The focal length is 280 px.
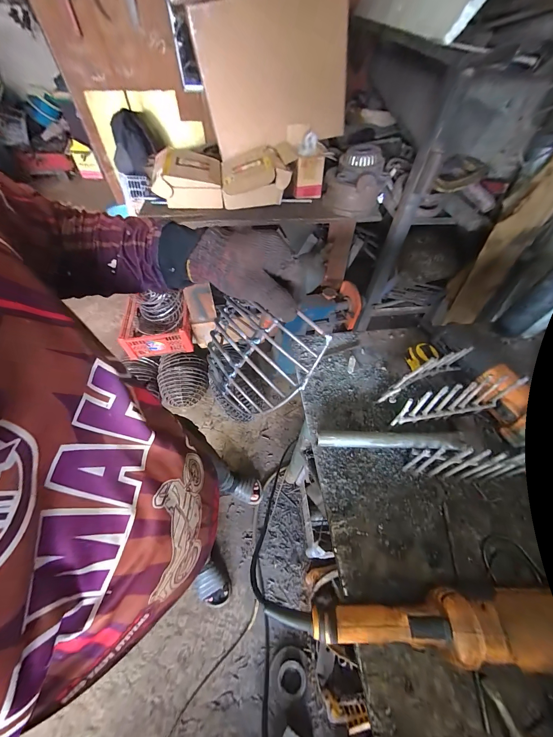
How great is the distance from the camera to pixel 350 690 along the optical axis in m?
0.81

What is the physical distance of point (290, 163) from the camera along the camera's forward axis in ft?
3.48

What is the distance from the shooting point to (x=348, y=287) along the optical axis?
1325 millimetres

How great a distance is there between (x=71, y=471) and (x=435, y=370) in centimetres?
48.6

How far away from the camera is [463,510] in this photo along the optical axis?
378 millimetres

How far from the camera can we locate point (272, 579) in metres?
1.03

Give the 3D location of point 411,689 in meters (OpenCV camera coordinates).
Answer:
(0.136, 0.325, 0.280)

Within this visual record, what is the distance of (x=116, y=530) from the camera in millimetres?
220

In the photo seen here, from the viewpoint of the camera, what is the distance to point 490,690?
275 millimetres

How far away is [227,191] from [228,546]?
1.36 meters

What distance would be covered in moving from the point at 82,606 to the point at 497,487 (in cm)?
49.6

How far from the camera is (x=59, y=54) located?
4.414ft

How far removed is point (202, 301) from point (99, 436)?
1185 mm

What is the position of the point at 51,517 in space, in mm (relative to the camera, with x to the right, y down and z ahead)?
(-152, 101, 187)

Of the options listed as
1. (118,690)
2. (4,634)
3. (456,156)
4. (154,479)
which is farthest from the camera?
(456,156)

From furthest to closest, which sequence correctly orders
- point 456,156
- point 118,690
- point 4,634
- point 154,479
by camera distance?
point 456,156, point 118,690, point 154,479, point 4,634

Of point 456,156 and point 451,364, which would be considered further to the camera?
point 456,156

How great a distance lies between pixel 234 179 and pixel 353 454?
1.07m

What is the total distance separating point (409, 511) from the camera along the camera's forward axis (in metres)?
0.38

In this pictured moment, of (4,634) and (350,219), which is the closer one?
(4,634)

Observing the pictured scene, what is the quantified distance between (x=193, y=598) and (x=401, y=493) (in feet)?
3.36

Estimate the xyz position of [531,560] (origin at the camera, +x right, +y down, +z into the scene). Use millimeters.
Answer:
(319, 240, 346)
